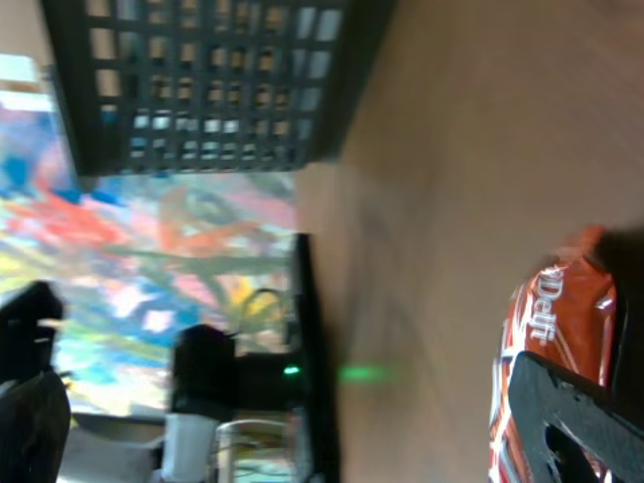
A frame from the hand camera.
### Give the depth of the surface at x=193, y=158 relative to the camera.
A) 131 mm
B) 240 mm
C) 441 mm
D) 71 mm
C) 441 mm

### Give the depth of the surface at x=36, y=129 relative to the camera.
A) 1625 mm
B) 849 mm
B) 849 mm

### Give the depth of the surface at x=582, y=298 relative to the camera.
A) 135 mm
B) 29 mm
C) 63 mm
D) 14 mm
A) 135 mm

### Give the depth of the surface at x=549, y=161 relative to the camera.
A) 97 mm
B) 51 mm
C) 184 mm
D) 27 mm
C) 184 mm

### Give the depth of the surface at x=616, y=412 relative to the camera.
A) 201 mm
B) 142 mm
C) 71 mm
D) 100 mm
C) 71 mm

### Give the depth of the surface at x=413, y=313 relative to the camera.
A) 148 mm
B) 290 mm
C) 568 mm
B) 290 mm

